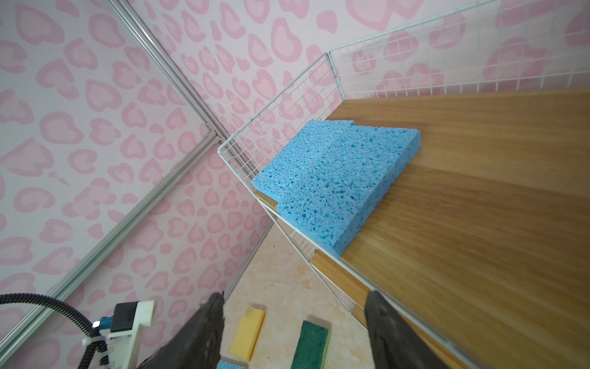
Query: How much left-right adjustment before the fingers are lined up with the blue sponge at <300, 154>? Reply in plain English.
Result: 0.4 inches right, roughly.
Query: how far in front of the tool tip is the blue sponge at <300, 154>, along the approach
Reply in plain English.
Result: 6.8 inches more.
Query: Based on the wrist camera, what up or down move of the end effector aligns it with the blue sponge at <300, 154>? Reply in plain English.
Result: Nudge it 0.3 inches up.
